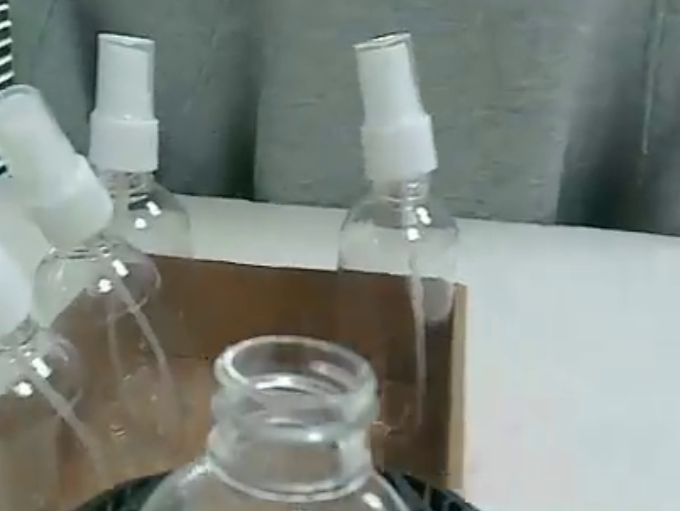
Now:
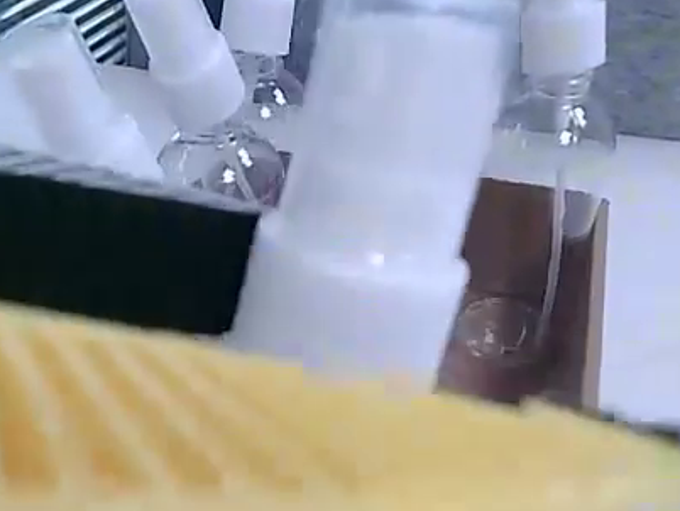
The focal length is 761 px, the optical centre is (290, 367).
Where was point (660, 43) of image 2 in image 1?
[509, 134]
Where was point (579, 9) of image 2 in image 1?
[407, 124]
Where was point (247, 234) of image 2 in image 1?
moved
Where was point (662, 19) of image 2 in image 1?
[508, 114]
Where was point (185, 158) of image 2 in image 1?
[62, 271]
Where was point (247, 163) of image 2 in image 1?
[122, 272]
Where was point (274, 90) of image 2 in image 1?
[147, 202]
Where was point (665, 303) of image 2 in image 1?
[531, 370]
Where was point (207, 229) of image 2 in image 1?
moved
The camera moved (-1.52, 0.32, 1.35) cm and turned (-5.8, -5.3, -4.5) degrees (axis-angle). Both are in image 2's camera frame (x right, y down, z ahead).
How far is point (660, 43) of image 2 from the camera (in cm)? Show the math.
Match in image 1: (509, 134)
Lens distortion: small
Corrected for the turn = (509, 134) rotated by (5.8, 5.3, 4.5) degrees = (620, 60)
Parallax in x = 620 - 660 = -40 px
Pixels from centre = 620 - 290 = 330 px
Depth = (focal length * move right - pixels from centre * move ahead) / parallax = (761 * (-1.52) - 330 * 1.35) / (-40) = (-1156.72 - 445.5) / (-40) = -1602.22 / (-40) = 40.1 cm
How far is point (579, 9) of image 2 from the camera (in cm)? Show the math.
Match in image 1: (407, 124)
Lens distortion: small
Corrected for the turn = (407, 124) rotated by (5.8, 5.3, 4.5) degrees = (509, 44)
Parallax in x = 509 - 579 = -70 px
Pixels from centre = 509 - 290 = 219 px
Depth = (focal length * move right - pixels from centre * move ahead) / parallax = (761 * (-1.52) - 219 * 1.35) / (-70) = (-1156.72 - 295.65) / (-70) = -1452.37 / (-70) = 20.7 cm
